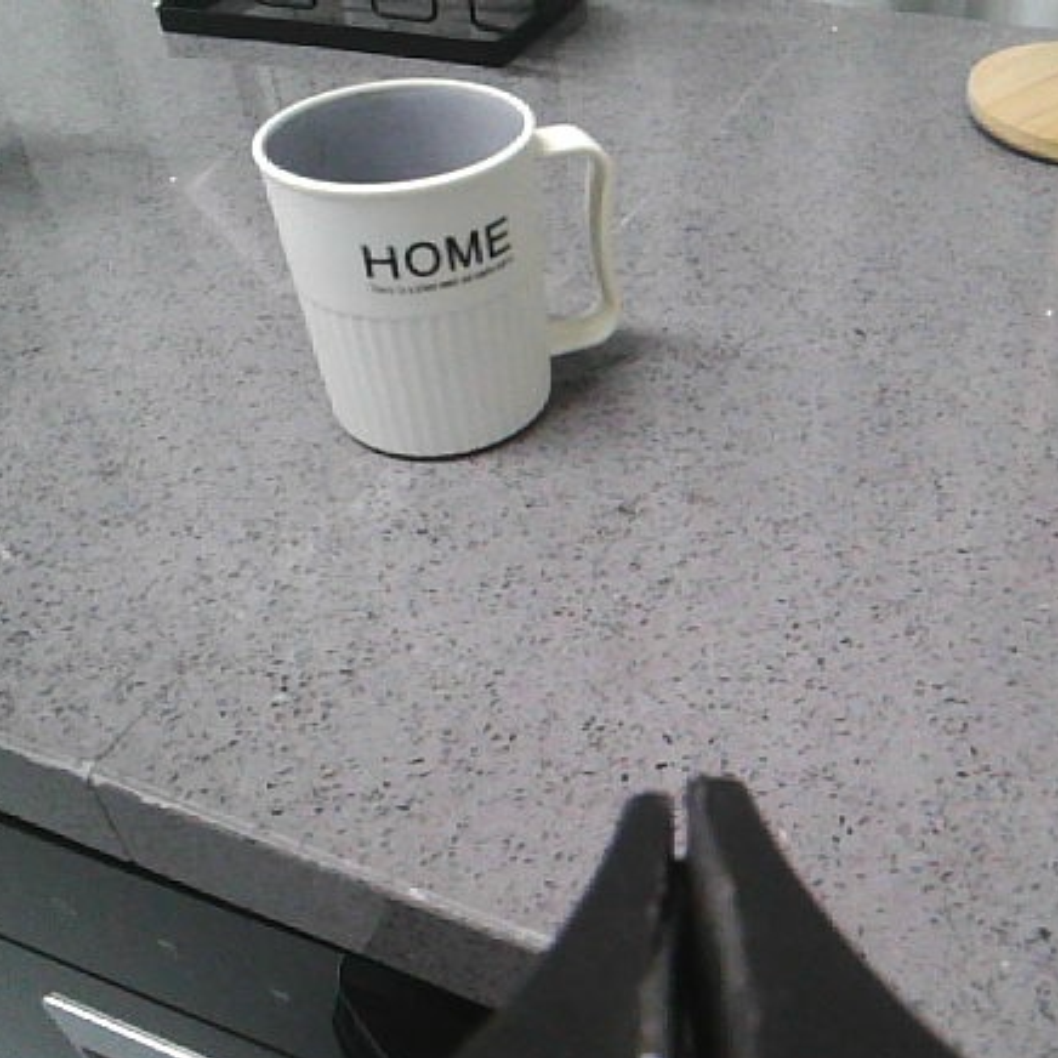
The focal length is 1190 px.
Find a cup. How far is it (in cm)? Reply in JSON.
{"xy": [404, 192], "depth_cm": 32.9}
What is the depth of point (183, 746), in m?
0.31
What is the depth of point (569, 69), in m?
0.65
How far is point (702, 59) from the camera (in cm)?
66.0
